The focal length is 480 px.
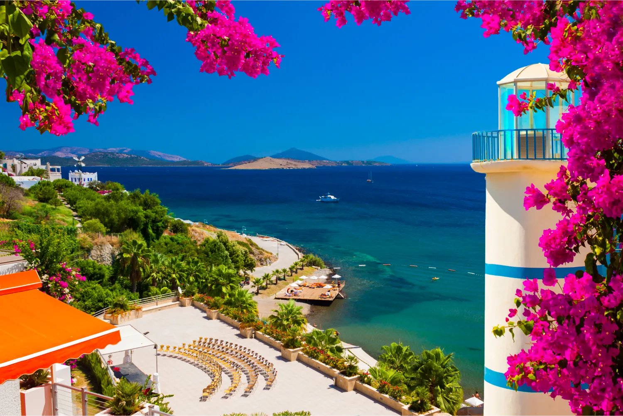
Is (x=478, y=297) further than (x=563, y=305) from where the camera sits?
Yes

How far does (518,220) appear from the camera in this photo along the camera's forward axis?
6.19 metres

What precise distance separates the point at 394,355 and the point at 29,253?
44.0 ft

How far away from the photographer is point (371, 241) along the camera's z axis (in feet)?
233

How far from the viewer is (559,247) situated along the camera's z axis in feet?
8.66

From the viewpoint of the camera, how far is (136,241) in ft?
88.5

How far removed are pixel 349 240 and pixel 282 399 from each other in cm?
5761

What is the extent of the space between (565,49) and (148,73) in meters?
3.07

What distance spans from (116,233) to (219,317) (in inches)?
663

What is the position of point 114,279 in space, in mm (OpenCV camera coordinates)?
(-10916, 3972, 26375)

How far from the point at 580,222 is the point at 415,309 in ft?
125

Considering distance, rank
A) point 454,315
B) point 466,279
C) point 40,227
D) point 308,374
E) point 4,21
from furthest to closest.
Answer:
point 466,279, point 454,315, point 40,227, point 308,374, point 4,21

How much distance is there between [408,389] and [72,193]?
40.0 metres

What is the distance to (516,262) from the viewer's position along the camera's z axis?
623 centimetres

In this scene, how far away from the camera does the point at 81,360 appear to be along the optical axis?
1412 centimetres

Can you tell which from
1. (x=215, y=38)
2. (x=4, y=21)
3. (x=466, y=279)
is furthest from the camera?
(x=466, y=279)

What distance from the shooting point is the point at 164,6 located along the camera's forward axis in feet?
10.2

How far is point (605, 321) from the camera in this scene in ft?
7.20

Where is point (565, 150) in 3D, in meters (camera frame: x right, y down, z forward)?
(3.18, -0.72, 5.97)

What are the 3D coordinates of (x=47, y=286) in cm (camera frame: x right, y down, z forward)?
(-920, 275, 1662)

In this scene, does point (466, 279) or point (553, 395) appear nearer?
point (553, 395)

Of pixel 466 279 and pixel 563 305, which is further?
pixel 466 279

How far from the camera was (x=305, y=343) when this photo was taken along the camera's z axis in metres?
18.3
